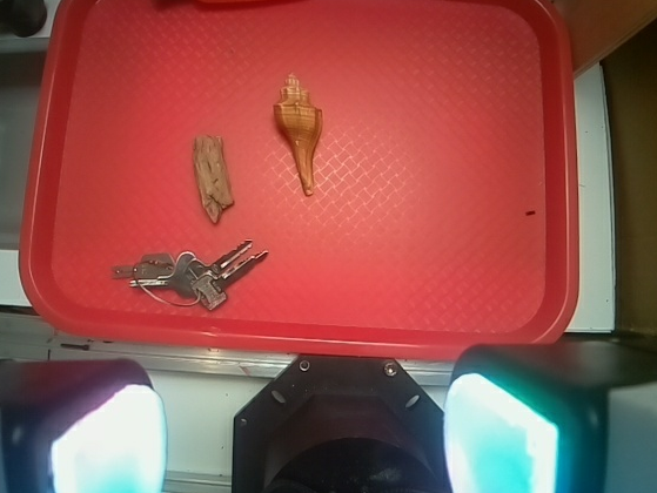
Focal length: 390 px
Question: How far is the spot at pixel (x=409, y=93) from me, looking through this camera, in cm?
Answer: 29.6 cm

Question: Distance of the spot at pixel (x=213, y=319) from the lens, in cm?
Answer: 27.3 cm

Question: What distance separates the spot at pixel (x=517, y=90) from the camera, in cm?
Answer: 30.2 cm

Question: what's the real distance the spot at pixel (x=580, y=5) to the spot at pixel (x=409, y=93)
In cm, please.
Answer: 14.8 cm

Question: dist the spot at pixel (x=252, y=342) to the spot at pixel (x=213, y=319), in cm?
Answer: 3.3 cm

